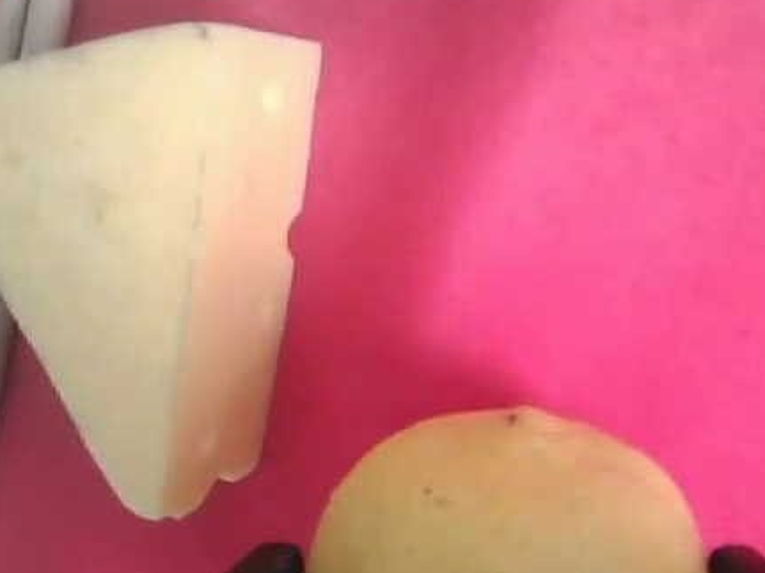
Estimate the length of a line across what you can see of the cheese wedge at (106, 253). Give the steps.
Real size: about 5.5 cm
Edges: (84, 440), (133, 33)
Size in pixels = sqrt((133 - 84)^2 + (440 - 33)^2) = 410 px
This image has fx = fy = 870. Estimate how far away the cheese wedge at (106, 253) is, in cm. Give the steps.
Distance = focal length * real size / size in pixels = 870 * 5.5 / 410 = 11.7 cm
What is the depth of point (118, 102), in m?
0.114
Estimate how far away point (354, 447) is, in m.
0.152
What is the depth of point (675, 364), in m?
0.136
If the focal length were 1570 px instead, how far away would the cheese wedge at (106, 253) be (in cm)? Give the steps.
Distance = focal length * real size / size in pixels = 1570 * 5.5 / 410 = 21.1 cm
